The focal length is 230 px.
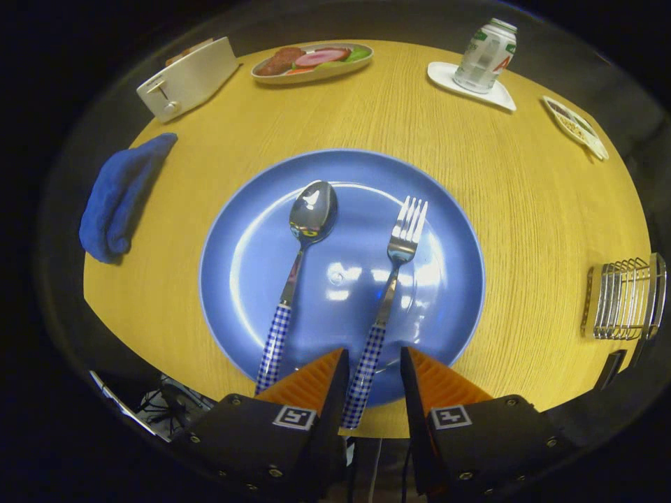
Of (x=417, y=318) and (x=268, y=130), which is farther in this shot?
(x=268, y=130)

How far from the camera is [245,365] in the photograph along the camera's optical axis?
13.0cm

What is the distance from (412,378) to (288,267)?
115 millimetres

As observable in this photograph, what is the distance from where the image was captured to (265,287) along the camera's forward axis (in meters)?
0.16

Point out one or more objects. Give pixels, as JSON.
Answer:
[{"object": "white coaster", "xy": [504, 98]}]

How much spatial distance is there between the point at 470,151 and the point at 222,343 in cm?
28.0

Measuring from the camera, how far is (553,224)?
14.7cm

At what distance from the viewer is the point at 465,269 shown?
0.14m

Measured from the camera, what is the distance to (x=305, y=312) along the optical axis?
151 millimetres

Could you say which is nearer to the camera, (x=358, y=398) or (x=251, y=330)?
(x=358, y=398)

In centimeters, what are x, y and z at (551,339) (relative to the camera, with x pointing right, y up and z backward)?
(18.9, -9.2, -12.1)

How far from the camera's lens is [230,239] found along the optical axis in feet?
0.53

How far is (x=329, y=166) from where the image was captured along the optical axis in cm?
16.5

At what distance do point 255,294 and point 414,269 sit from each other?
0.378 feet

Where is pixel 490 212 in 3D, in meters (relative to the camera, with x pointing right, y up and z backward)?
(0.128, 0.041, -0.159)

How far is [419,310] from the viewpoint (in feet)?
0.46

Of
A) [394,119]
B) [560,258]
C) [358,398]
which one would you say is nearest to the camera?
[358,398]

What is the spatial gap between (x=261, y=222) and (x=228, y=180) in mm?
80
